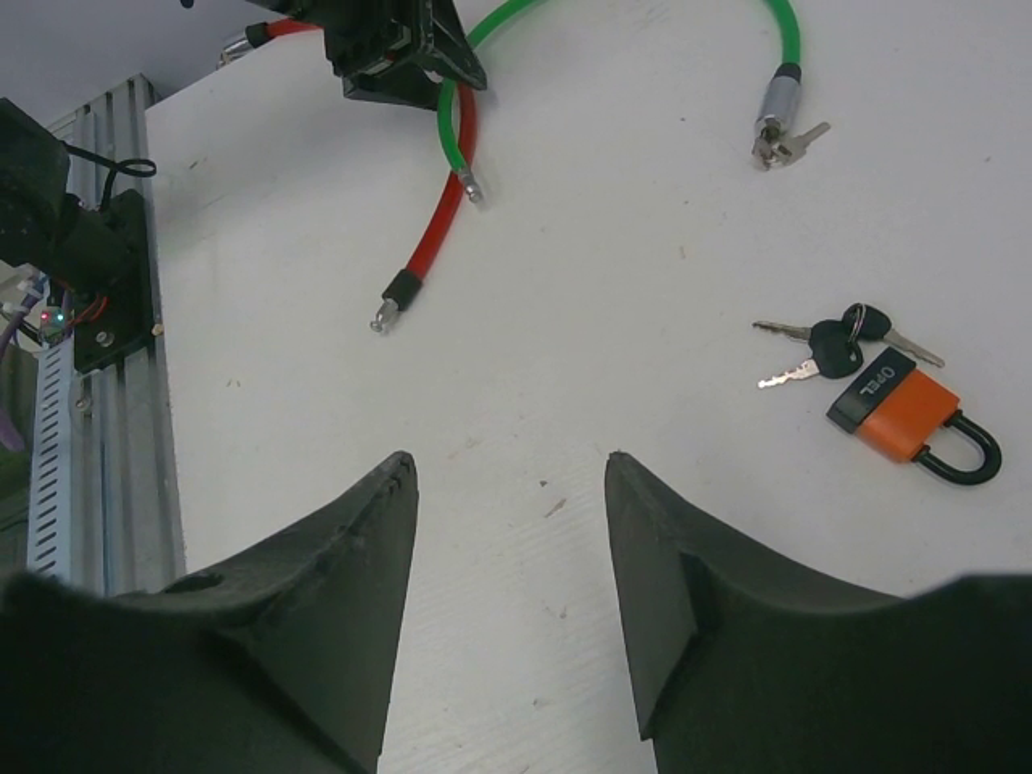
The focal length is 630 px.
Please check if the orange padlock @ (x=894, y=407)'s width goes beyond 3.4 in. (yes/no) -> No.
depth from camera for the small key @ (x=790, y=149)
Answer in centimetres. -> It's roughly 40.9 cm from the lens.
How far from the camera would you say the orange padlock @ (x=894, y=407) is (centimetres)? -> It's roughly 29.9 cm from the lens.
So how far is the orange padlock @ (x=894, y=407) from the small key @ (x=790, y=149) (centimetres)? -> approx 20.0 cm
